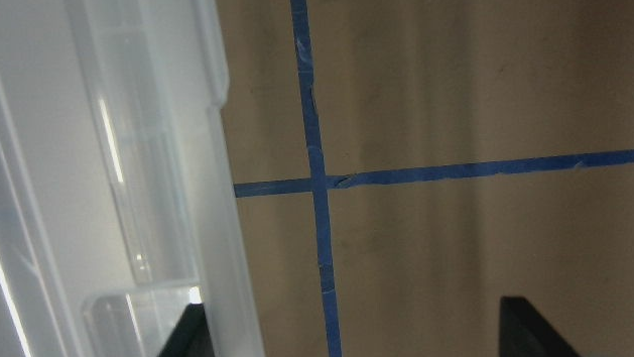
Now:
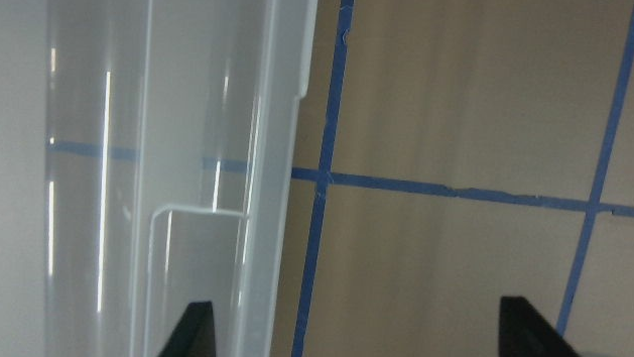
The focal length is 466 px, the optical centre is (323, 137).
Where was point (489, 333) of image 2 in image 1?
out of view
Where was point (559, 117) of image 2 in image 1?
out of view
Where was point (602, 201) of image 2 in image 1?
out of view
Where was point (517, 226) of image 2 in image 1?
out of view
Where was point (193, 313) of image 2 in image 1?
on the gripper
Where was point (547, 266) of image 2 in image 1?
out of view
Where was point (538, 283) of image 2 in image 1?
out of view
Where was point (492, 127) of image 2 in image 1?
out of view
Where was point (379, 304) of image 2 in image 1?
out of view
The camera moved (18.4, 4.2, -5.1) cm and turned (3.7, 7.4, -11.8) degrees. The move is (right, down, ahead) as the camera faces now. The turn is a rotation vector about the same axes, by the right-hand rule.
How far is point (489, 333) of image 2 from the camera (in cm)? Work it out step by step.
Match in image 1: out of view, so can't triangulate
Depth ≈ 42.9 cm
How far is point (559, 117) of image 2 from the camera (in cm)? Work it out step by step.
Match in image 1: out of view, so can't triangulate
Depth ≈ 39.2 cm
